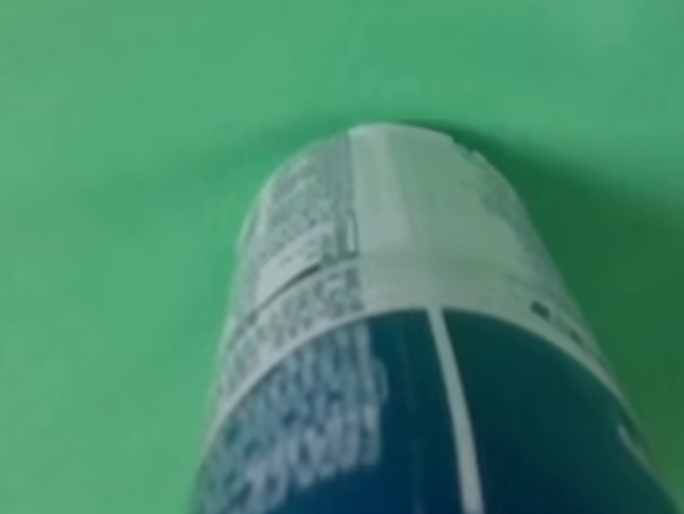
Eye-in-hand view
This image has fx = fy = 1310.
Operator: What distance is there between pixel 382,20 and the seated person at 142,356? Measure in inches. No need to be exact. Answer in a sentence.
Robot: I don't see any seated person in this image.
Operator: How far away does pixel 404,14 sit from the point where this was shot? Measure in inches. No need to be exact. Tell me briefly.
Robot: Roughly 9 inches from the viewpoint.
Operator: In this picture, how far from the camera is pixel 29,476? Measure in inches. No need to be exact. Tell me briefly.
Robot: Around 10 inches.
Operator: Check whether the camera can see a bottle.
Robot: yes
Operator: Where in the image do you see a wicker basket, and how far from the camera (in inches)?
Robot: No wicker basket in view, so I can't say.
